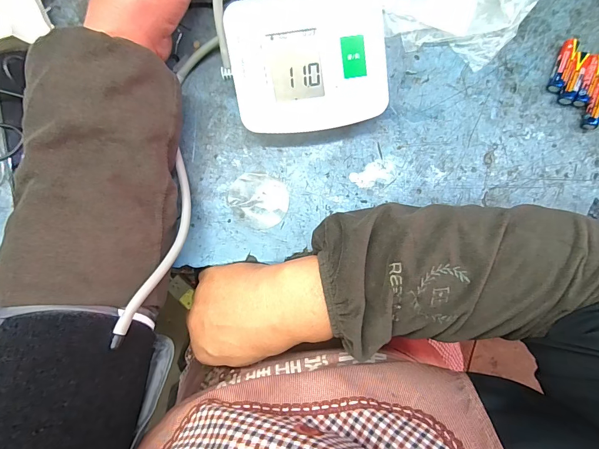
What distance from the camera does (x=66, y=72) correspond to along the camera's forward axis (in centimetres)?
24.6

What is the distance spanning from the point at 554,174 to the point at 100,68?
393mm

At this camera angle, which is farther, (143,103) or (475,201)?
(475,201)

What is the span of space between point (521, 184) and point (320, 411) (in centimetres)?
27.1

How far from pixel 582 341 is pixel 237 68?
1.052ft

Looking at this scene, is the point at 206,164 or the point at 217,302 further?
the point at 206,164

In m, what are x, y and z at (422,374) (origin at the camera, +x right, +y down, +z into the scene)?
(0.099, 0.120, 0.273)

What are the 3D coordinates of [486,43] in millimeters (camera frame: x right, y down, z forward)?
(179, -172, 320)

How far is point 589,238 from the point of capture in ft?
0.74

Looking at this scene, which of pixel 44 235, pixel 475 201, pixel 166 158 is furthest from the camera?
pixel 475 201

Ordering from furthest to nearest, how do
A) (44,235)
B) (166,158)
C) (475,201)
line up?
(475,201)
(166,158)
(44,235)

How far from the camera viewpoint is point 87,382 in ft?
0.77

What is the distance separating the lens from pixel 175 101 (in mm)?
291

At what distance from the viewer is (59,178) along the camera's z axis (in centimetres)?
24.5

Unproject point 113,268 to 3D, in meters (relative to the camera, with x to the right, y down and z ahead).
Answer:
(-0.136, 0.033, 0.265)

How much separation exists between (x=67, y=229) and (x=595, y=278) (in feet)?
1.17

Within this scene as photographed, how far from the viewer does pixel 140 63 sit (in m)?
0.26

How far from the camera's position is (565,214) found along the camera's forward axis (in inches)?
9.91

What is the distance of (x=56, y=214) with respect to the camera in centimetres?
24.9

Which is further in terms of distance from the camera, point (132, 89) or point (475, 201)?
point (475, 201)

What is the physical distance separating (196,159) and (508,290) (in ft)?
0.94

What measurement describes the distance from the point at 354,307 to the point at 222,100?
233mm

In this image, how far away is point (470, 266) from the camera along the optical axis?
236 millimetres
